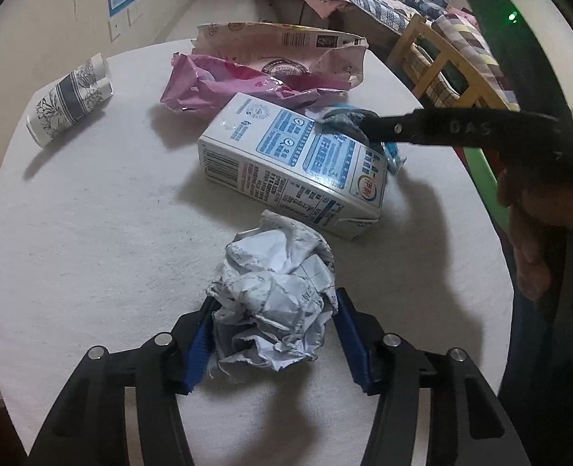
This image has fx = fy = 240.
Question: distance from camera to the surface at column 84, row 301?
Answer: Estimated at 10.1 centimeters.

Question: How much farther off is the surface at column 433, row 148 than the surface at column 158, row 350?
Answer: Something like 16.6 centimeters.

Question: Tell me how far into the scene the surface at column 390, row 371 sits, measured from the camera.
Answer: I'd estimate 6.2 centimeters.

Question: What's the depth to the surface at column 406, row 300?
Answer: That's 15.2 centimeters.

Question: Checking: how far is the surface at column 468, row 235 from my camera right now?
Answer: I'd say 19.5 centimeters.

